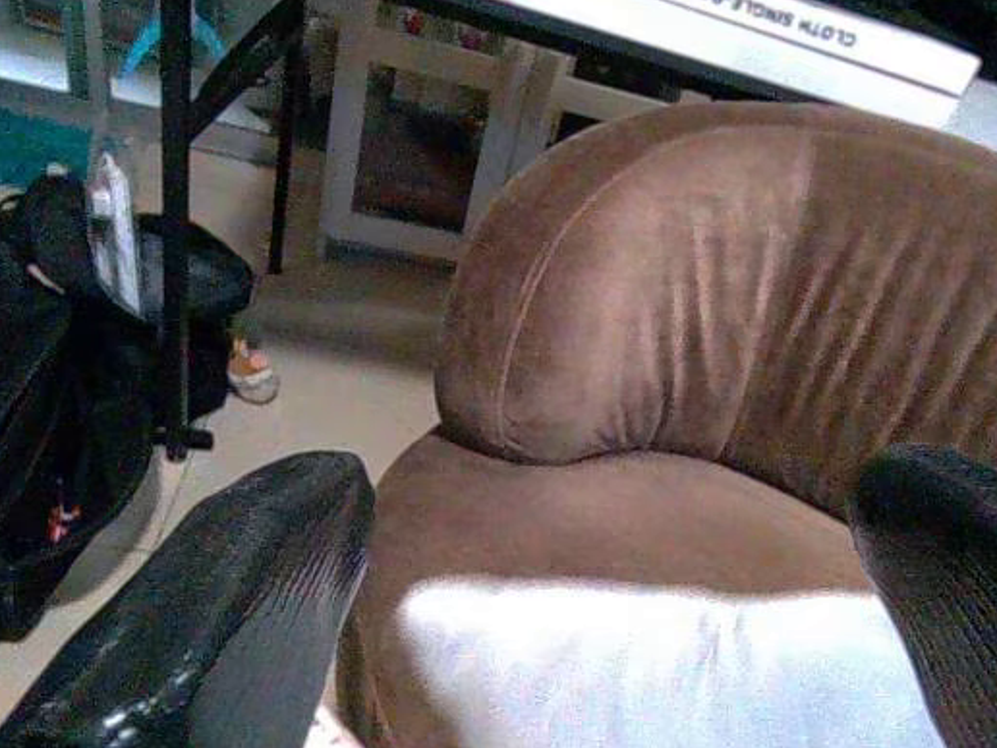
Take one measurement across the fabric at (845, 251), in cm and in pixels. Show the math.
Physical size: about 39.6 cm
Edges: (798, 497), (872, 118)
Size in the image = sqrt((872 - 798)^2 + (497 - 118)^2) = 386 px
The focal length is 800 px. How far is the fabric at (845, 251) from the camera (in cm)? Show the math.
Depth = focal length * physical size / size in the image = 800 * 39.6 / 386 = 82.1 cm
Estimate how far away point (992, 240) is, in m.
0.753
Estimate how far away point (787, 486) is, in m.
0.844
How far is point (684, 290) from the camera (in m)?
0.750
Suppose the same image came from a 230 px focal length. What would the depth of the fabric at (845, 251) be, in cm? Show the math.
Depth = focal length * physical size / size in the image = 230 * 39.6 / 386 = 23.6 cm
